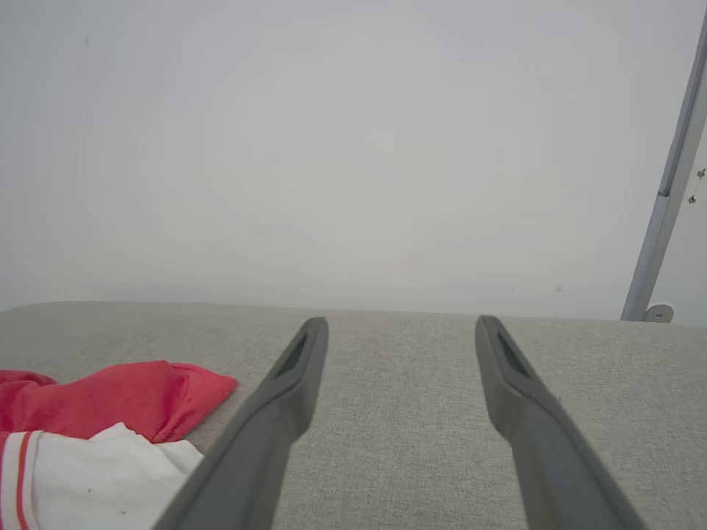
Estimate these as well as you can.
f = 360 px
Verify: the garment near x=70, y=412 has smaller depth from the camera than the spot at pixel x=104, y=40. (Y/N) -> Y
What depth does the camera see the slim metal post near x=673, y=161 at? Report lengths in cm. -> 46.8 cm
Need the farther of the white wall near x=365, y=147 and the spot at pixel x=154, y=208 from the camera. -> the spot at pixel x=154, y=208
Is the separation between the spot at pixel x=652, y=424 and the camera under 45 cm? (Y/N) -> Y
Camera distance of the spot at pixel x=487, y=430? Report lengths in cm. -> 27.5 cm
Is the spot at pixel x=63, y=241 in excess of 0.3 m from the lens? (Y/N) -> Y
